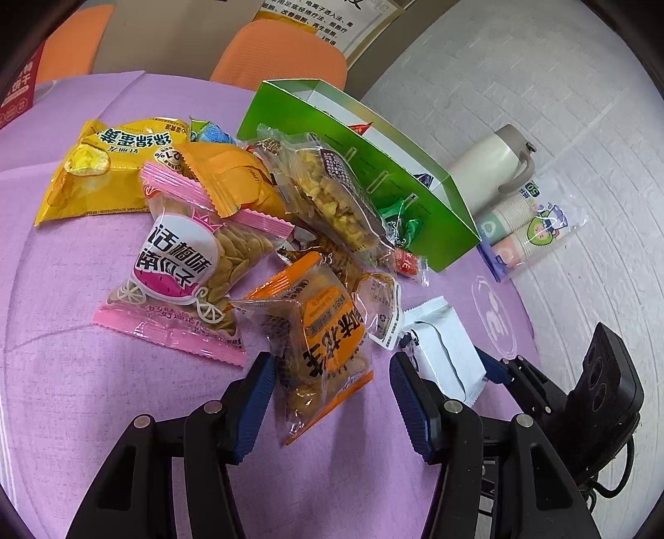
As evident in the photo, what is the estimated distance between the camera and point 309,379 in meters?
0.109

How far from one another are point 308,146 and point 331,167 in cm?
2.7

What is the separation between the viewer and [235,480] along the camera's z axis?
0.084m

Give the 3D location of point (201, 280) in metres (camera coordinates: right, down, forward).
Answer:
(-0.055, -0.005, 0.096)

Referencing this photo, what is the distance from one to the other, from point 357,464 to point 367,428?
24 millimetres

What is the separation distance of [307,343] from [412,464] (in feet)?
0.384

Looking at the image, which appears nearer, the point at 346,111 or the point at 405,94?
the point at 346,111

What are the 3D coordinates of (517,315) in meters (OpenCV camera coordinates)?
(0.386, 0.050, 0.436)

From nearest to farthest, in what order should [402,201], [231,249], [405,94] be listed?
[231,249]
[402,201]
[405,94]

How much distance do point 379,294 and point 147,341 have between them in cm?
15.0

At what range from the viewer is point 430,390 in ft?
0.287

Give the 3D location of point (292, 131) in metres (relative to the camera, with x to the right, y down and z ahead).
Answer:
(-0.038, -0.147, 0.200)

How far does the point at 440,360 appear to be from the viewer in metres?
0.164

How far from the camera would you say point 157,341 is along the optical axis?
0.313ft

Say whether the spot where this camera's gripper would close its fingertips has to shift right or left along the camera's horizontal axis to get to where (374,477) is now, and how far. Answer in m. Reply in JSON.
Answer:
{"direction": "right", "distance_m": 0.024}

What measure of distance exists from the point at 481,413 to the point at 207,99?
1.566 ft

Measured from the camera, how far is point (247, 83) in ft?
1.441

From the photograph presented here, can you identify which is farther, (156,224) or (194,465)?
(156,224)

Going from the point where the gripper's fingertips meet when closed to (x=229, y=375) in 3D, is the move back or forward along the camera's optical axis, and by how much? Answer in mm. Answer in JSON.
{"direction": "back", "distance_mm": 20}

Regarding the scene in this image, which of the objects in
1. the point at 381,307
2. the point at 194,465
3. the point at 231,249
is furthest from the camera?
the point at 381,307

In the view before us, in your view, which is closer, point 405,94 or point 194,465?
point 194,465

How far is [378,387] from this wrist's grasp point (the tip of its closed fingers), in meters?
0.047

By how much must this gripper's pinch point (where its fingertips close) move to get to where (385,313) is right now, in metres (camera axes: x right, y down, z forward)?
(0.037, -0.019, 0.051)

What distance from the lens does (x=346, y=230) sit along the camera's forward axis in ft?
0.483

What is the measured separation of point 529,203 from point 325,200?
494 millimetres

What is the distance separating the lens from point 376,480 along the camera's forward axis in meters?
0.118

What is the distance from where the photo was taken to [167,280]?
8.1 centimetres
